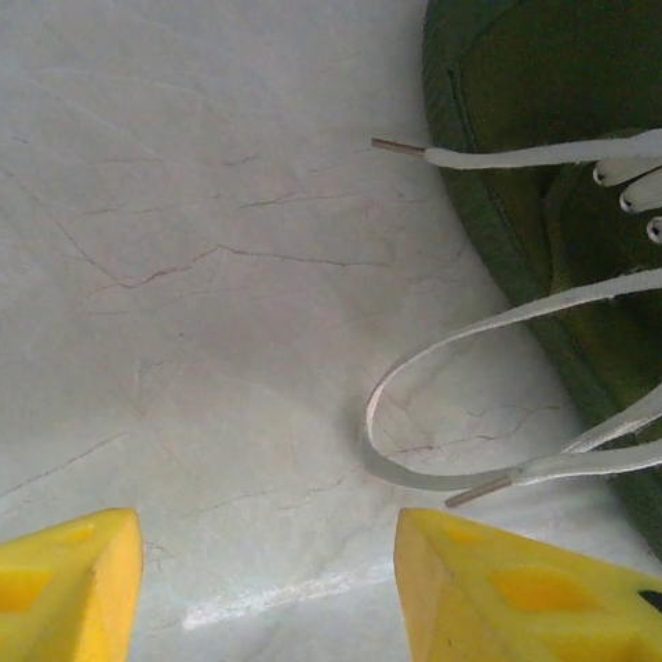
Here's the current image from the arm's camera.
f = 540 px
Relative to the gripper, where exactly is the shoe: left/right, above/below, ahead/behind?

9.4 centimeters to the right; 5.9 centimeters up; 10.9 centimeters forward

